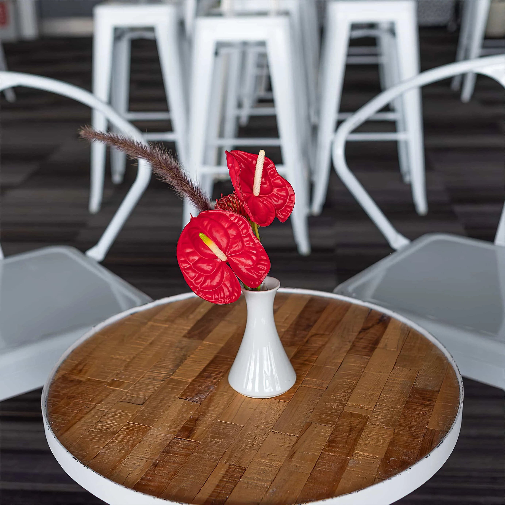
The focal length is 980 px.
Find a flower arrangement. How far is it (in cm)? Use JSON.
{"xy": [220, 222], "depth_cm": 128.2}
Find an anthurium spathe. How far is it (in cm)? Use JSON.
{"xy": [221, 256], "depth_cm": 129.2}
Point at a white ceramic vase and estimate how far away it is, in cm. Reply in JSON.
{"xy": [261, 349], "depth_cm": 142.2}
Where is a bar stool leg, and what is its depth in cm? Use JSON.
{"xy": [289, 133], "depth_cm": 276.5}
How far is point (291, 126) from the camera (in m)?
2.754
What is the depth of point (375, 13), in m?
2.985
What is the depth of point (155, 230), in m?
3.350
